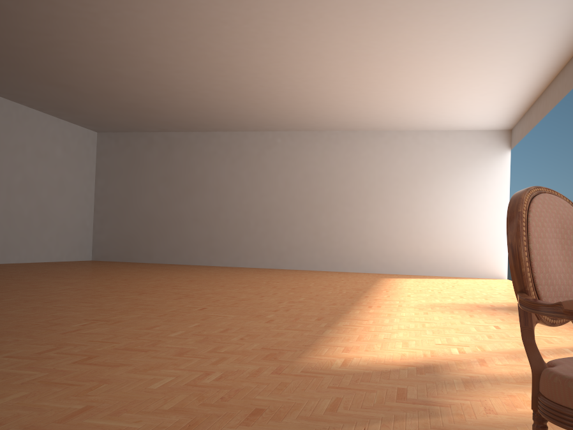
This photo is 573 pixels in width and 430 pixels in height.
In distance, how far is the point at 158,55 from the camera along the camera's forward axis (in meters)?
10.2

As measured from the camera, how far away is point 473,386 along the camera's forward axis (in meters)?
3.01

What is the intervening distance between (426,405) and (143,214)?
15.6 metres

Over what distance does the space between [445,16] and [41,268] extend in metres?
9.72

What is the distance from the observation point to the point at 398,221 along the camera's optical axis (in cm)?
1565

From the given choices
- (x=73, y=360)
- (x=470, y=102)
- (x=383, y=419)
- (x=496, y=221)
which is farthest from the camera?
(x=496, y=221)

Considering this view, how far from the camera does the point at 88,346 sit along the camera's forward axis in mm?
3747

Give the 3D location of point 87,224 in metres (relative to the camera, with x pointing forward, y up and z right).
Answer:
(17.40, -0.31, -6.09)

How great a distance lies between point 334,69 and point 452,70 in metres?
2.15

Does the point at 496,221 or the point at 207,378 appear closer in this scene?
the point at 207,378

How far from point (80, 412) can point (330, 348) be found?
2.04 m

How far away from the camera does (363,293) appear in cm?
886

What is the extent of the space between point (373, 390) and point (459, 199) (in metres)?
13.3

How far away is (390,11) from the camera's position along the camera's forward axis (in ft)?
26.0

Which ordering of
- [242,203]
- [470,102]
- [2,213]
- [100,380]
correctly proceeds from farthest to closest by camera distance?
[242,203], [2,213], [470,102], [100,380]

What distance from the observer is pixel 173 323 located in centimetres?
495

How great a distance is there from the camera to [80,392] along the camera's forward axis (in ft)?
8.63

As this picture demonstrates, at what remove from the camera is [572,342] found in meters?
4.60

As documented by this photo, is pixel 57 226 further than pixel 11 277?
Yes

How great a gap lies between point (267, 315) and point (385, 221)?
10499 millimetres

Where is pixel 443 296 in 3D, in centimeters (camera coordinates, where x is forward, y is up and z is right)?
(867, -127, 243)

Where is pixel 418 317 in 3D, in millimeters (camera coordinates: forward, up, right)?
(5972, -1089, 1402)

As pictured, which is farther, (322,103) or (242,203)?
(242,203)
